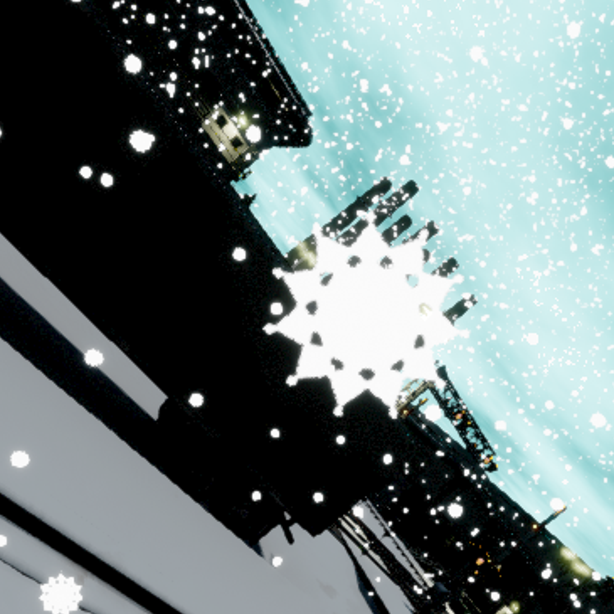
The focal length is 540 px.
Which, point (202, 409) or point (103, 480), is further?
point (202, 409)

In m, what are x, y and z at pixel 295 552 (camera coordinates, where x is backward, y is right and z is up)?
(-13.14, -0.30, -6.40)

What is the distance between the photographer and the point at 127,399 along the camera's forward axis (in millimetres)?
10956

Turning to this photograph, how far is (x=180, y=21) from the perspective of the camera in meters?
36.3

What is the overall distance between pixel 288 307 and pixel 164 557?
14.5 ft

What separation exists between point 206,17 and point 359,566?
1322 inches

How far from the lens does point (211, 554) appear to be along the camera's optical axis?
23.1 feet

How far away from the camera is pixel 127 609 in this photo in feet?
15.7

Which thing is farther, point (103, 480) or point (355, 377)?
point (103, 480)

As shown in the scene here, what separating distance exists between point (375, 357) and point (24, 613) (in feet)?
15.0

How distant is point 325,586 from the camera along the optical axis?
13163mm

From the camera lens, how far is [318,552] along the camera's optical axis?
15.1m

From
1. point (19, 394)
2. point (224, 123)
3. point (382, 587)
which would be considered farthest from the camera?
point (224, 123)

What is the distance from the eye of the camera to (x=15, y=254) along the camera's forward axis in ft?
38.2

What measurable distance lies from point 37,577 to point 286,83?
37.6 meters

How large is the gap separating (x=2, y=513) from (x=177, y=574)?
216 centimetres

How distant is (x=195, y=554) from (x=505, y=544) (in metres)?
17.4

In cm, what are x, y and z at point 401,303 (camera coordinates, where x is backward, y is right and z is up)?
(-58, 10, 0)

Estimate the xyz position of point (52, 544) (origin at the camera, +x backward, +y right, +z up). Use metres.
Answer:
(-4.60, -2.26, -2.13)

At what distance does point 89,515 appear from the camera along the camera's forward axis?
17.1 feet

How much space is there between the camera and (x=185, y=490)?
9126 millimetres

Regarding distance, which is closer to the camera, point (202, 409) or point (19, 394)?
point (19, 394)

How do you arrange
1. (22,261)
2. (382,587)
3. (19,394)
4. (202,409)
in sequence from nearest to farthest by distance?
(19,394)
(202,409)
(22,261)
(382,587)
